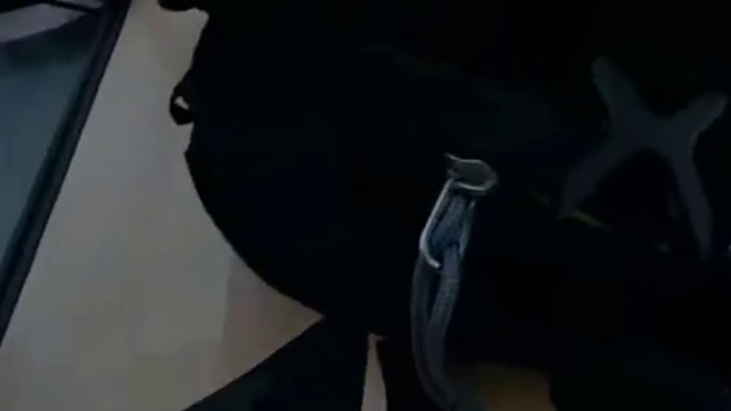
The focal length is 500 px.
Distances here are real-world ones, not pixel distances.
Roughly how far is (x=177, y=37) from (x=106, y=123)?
0.088 meters

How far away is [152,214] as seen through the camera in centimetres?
28.9

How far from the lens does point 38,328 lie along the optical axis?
260mm

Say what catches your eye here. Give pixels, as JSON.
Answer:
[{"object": "grey zipper pull cord", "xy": [441, 289]}]

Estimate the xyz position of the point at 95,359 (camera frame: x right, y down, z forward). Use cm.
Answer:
(-12.5, 7.2, 24.0)

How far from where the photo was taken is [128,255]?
0.275 metres

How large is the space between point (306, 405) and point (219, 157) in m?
0.124

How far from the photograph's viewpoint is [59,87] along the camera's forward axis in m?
0.391

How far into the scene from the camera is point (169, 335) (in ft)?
0.779

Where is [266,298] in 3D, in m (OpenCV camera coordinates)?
(-0.046, 0.043, 0.237)

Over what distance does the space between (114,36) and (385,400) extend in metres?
0.368

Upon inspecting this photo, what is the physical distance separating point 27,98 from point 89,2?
11.7cm

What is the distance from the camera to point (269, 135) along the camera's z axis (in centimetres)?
16.9

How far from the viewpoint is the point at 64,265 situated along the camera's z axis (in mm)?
281

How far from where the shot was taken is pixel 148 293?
256 mm

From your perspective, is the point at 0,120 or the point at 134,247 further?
the point at 0,120

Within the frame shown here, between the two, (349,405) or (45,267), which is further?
(45,267)

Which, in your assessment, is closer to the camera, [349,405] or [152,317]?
[349,405]
